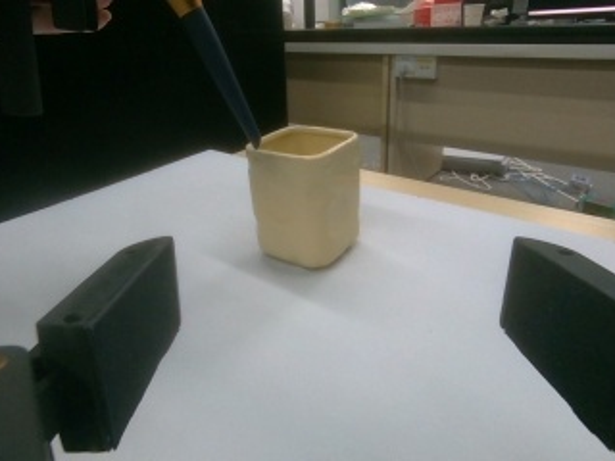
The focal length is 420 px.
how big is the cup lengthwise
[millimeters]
~135 millimeters
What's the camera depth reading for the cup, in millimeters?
~338 millimeters
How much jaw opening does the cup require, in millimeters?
~94 millimeters
